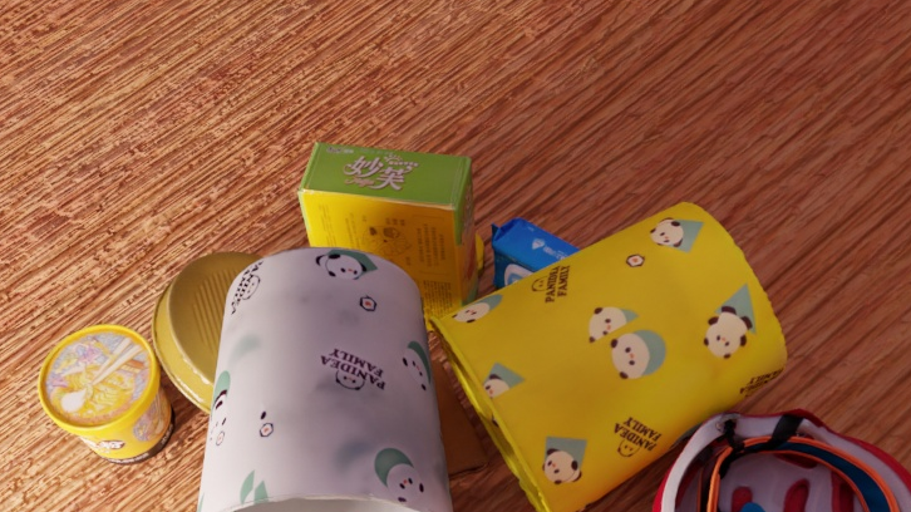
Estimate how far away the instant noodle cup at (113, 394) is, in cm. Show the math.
Edges: (111, 324), (111, 461)
Actual size ≈ 13.9 cm
Size in the image = 461 - 324 = 137 px
Focal length ≈ 1150 px
Depth = focal length · actual size / size in the image = 1150 · 13.9 / 137 = 116.7 cm
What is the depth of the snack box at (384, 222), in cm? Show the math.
Edges: (305, 229), (474, 229)
Actual size ≈ 17.2 cm
Size in the image = 474 - 305 = 169 px
Depth = focal length · actual size / size in the image = 1150 · 17.2 / 169 = 117.0 cm
